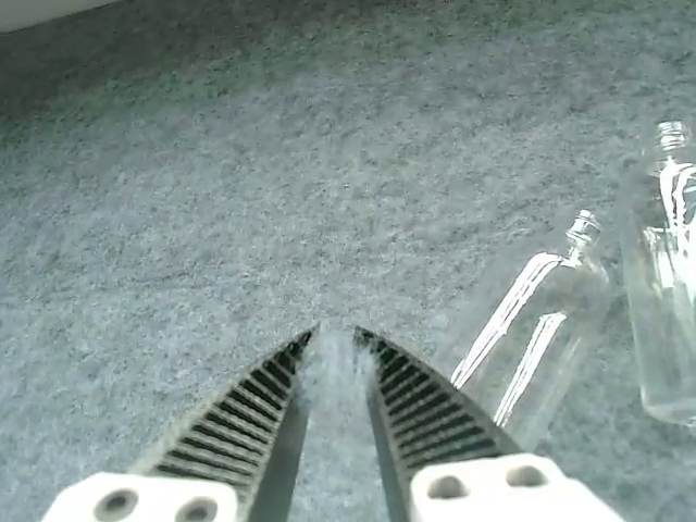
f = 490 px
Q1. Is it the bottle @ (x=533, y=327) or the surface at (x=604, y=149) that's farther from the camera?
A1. the surface at (x=604, y=149)

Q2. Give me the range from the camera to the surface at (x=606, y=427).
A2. 17.1 centimeters

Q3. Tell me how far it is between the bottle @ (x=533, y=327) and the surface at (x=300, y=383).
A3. 11.7 centimeters

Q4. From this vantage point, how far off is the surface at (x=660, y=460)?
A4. 16.2 centimeters

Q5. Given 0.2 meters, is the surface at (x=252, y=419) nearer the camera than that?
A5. yes

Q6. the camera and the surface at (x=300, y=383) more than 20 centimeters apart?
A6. no

